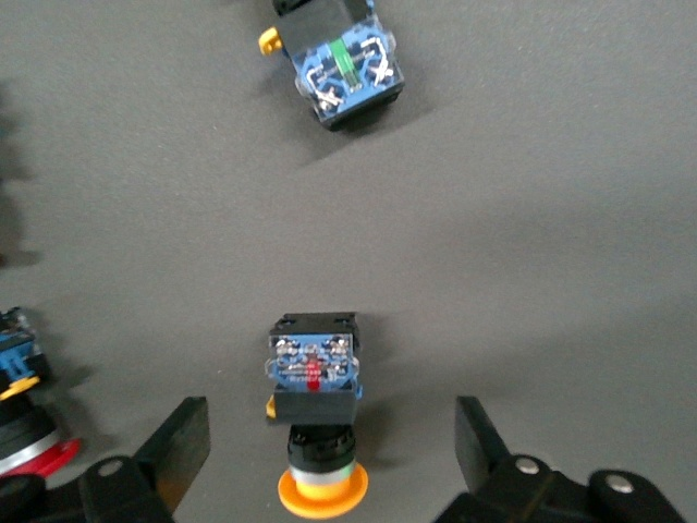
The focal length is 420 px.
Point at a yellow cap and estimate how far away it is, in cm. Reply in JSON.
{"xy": [310, 501], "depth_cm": 17.4}
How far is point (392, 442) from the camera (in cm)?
20.0
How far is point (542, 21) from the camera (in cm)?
16.5
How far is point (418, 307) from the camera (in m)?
0.188
